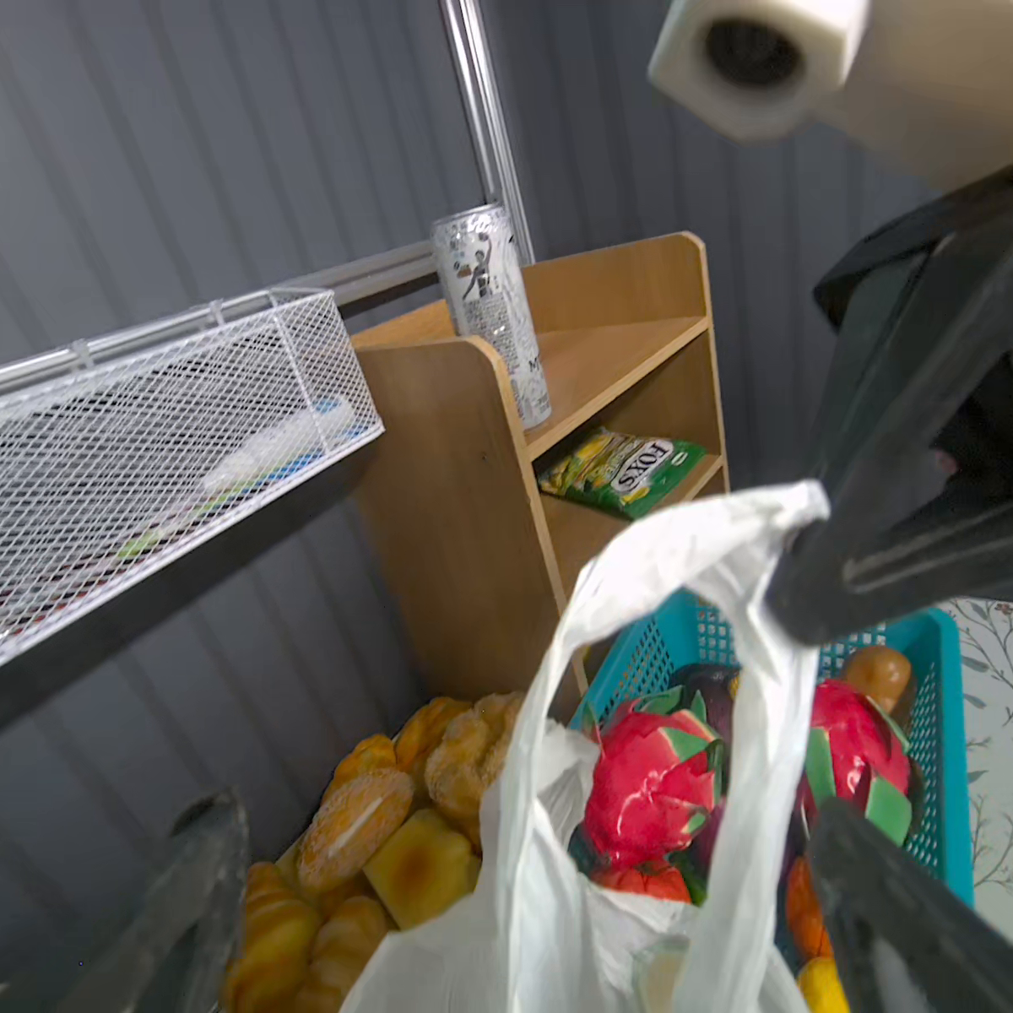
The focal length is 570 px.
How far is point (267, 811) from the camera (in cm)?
53.7
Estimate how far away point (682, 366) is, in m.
0.628
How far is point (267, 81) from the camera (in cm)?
49.5
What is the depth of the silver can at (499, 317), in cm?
39.5
